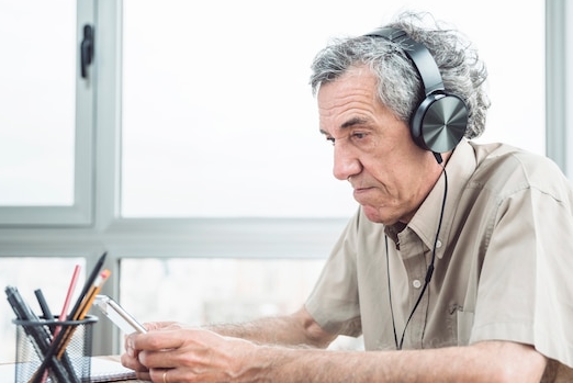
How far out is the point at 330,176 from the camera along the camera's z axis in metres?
2.52

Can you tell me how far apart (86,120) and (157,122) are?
235 millimetres

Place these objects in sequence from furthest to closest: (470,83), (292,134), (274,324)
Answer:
(292,134), (274,324), (470,83)

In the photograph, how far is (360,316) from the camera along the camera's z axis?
6.00 ft

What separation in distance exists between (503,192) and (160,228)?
4.71 feet

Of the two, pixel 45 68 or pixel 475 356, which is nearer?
pixel 475 356

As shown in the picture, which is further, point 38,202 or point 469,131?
point 38,202

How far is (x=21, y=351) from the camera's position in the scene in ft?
3.55

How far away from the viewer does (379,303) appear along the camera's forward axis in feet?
5.56

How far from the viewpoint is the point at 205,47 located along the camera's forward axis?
2562 mm

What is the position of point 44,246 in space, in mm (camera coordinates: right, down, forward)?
(-800, 181, 2555)

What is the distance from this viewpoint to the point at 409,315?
1.56 meters

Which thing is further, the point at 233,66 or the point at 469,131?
the point at 233,66

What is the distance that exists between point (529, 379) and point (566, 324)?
14cm

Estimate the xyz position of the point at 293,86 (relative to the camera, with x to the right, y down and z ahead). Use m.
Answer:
(0.02, -0.34, 2.54)

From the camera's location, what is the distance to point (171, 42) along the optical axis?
258cm

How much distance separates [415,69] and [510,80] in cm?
110

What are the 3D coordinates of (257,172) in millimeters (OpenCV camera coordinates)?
(-95, -61, 2542)

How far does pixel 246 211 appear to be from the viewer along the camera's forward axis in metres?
2.54

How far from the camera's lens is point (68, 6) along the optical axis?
2.61 m

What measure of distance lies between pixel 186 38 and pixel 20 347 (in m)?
1.66

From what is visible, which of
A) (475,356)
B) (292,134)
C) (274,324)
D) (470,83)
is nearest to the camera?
(475,356)

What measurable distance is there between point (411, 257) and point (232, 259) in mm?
1067
